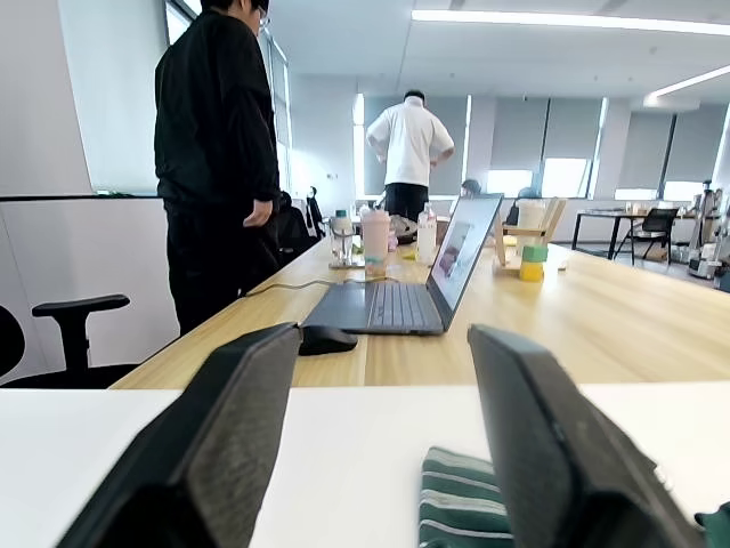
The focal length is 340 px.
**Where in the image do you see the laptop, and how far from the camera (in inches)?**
[399, 297], 26.5 inches

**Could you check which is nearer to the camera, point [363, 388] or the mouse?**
point [363, 388]

